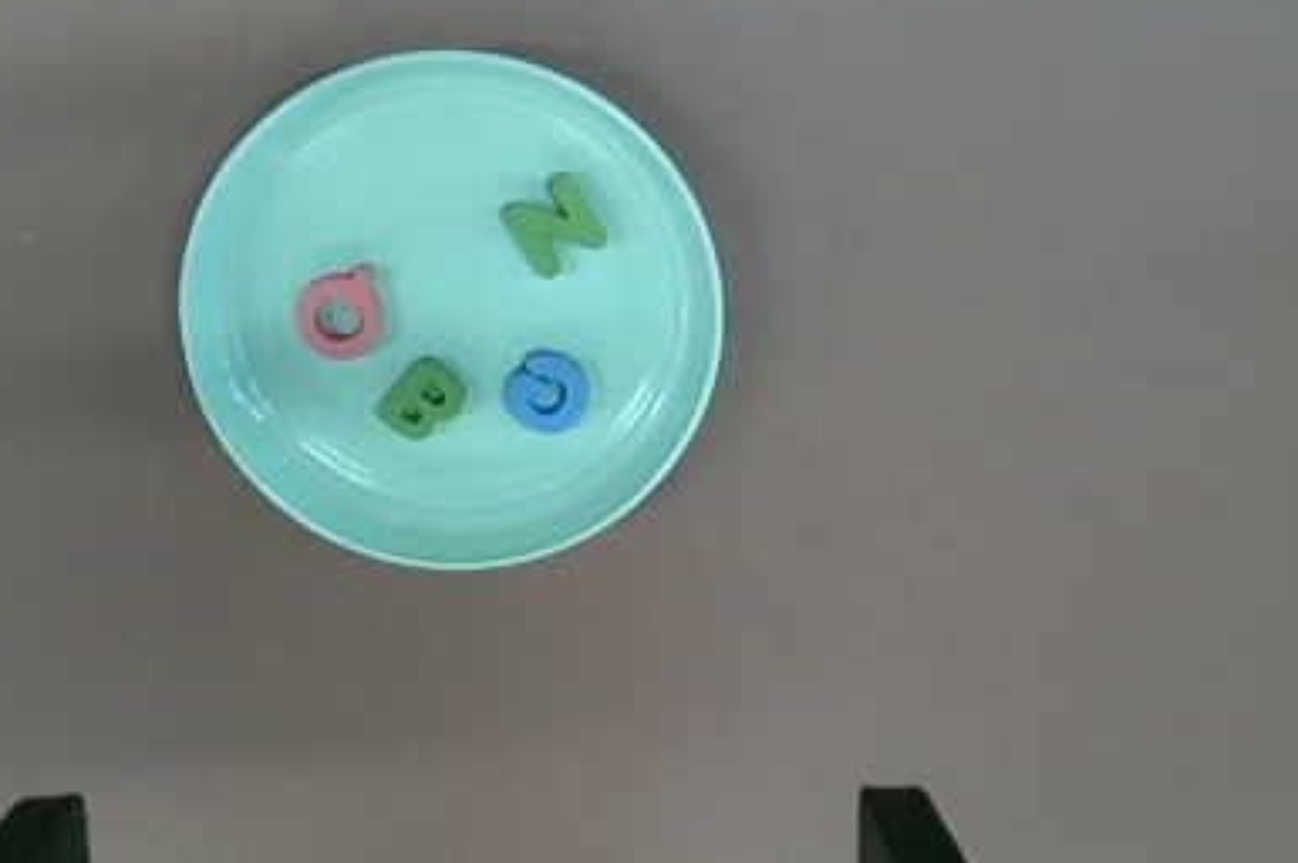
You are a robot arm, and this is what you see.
Width of the green plate please.
Options: 33.9 cm | 6.5 cm | 19.5 cm | 11.2 cm
19.5 cm
Where along the depth axis is the green plate, counting from the camera?
Options: 93.6 cm | 48.0 cm | 182.5 cm
48.0 cm
Estimate the distance from the camera to the green N-shaped letter at (571, 224).
Options: 48.1 cm | 22.7 cm | 5.1 cm | 10.7 cm
48.1 cm
